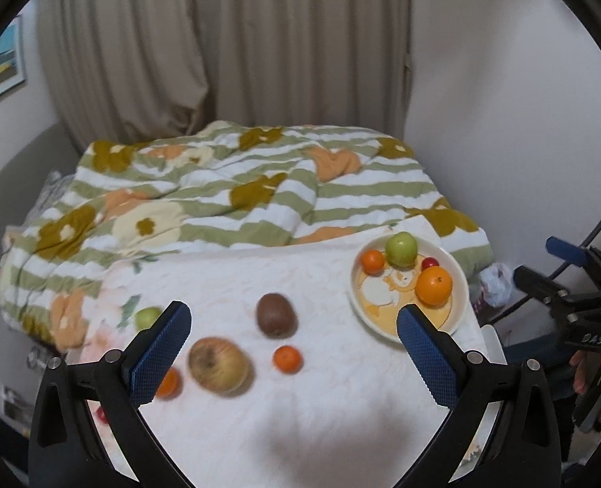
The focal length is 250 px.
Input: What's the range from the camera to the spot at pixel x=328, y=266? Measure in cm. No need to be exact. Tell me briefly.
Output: The spot at pixel x=328, y=266 sits 40 centimeters from the camera.
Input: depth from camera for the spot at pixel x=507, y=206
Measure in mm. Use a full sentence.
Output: Looking through the camera, the spot at pixel x=507, y=206 is about 624 millimeters away.
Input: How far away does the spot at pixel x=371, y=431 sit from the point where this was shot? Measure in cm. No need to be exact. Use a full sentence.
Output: The spot at pixel x=371, y=431 is at a depth of 23 centimeters.
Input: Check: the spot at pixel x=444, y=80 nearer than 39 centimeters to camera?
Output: No
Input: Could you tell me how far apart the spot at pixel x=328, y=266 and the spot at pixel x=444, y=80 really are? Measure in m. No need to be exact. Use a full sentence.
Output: Measured in 3D, the distance from the spot at pixel x=328, y=266 to the spot at pixel x=444, y=80 is 1.03 meters.
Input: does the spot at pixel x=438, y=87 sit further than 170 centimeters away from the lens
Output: No
